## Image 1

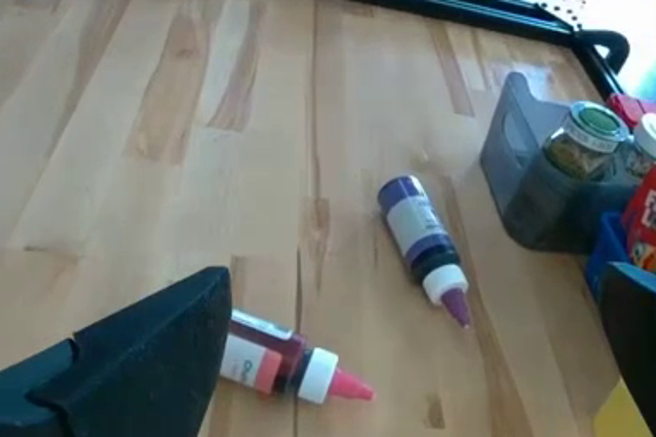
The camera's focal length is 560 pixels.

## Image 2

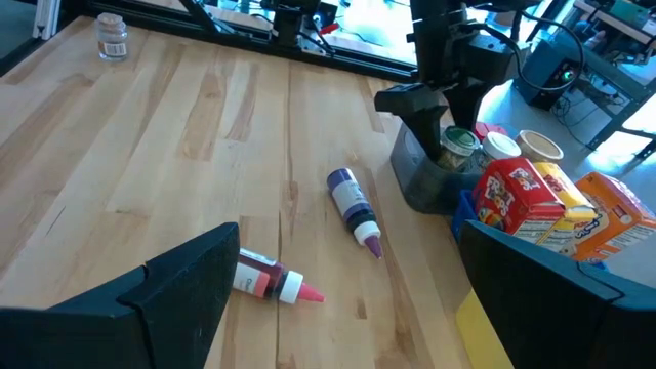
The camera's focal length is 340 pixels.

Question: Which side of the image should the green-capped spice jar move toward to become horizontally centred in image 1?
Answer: Left

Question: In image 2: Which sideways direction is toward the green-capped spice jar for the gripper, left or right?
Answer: Right

